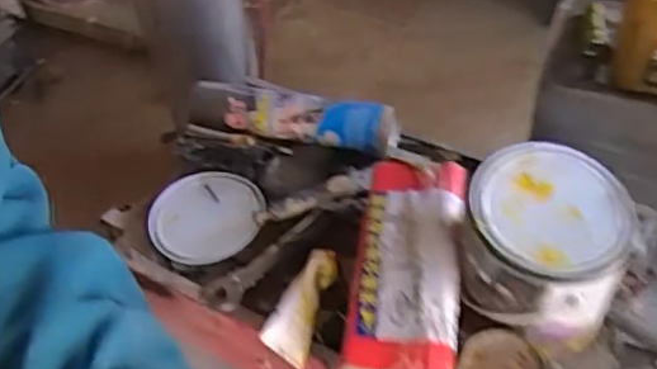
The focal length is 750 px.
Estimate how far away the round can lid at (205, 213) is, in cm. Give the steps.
Opposite edges: (146, 222), (262, 222)
Physical size ~ 14.4 cm
Apparent size = 262 - 146 = 116 px
Depth = focal length * physical size / apparent size = 750 * 14.4 / 116 = 93.1 cm
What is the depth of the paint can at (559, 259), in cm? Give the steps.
Opposite edges: (545, 141), (546, 351)
Physical size ~ 20.9 cm
Apparent size = sqrt((546 - 545)**2 + (351 - 141)**2) = 210 px
Depth = focal length * physical size / apparent size = 750 * 20.9 / 210 = 74.6 cm
